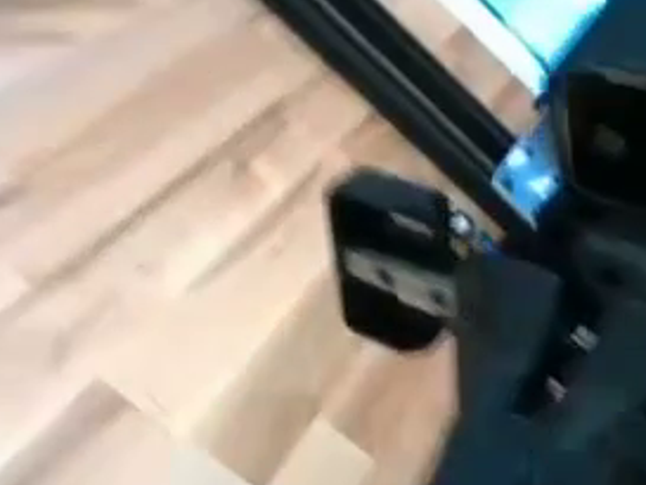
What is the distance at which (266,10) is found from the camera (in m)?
0.546

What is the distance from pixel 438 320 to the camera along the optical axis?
241 millimetres

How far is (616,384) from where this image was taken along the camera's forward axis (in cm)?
15.9

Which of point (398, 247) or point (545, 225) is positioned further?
point (398, 247)

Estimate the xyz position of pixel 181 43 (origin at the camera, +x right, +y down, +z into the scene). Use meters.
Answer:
(-0.079, -0.115, 0.487)

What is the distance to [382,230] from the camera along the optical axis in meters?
0.229

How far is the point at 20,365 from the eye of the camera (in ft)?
1.107

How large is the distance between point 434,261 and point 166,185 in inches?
9.18

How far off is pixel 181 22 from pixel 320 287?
0.185 metres

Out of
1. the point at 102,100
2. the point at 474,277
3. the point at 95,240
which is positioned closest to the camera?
the point at 474,277

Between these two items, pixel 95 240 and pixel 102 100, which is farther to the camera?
pixel 102 100

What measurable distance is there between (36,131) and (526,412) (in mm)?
310

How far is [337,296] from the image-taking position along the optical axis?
438 mm

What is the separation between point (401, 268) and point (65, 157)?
231mm

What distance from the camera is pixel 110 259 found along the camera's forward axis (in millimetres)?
384

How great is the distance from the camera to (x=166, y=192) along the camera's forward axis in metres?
0.422

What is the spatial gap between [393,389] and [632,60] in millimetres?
285

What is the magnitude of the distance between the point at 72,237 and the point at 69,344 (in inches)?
2.14

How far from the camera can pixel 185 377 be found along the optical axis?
0.368 metres

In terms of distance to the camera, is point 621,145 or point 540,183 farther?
point 540,183

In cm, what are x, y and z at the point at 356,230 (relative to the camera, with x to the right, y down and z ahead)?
(1.1, -0.3, 23.4)

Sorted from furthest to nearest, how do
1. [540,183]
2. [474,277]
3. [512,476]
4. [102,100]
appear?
[540,183]
[102,100]
[474,277]
[512,476]

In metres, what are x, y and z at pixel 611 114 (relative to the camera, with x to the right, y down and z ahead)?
(0.067, -0.030, 0.173)
